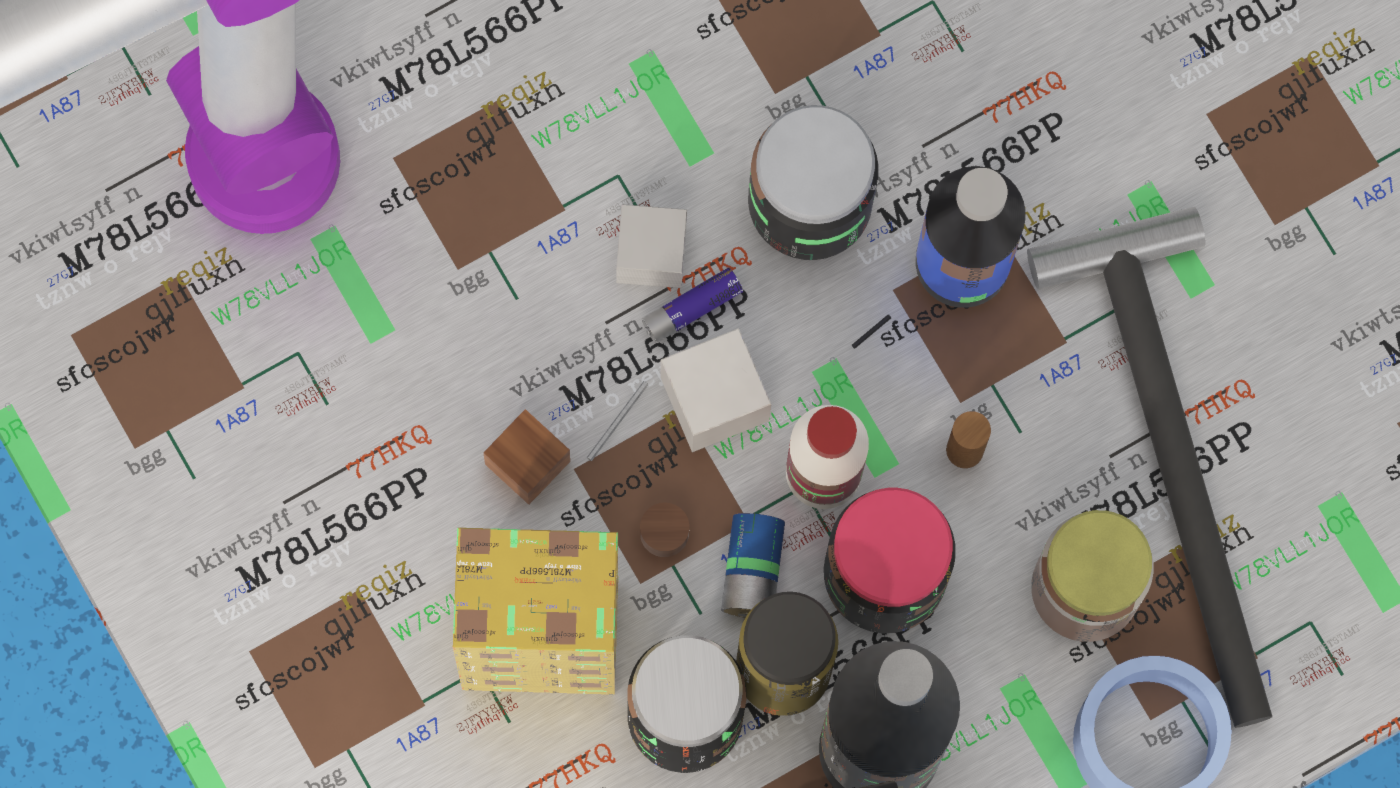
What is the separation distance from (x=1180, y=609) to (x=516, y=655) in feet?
1.45

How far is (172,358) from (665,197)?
1.083 feet

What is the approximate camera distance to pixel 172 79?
9.794 feet

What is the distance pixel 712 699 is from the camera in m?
2.94

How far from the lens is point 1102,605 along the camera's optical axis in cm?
296.6

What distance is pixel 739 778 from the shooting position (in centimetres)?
304.4

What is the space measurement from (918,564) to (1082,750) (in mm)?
158

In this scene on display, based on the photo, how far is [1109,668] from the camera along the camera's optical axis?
120.53 inches

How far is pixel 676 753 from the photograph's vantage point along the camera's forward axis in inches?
116.38

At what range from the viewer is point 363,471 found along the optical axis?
3081 mm

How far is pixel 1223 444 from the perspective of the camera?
3.09 meters

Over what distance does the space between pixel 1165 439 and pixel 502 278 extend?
0.43 m

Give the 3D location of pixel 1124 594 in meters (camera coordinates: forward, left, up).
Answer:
(2.968, -0.258, -0.122)

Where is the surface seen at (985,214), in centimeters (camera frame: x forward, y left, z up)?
(293.8, -17.2, 10.8)
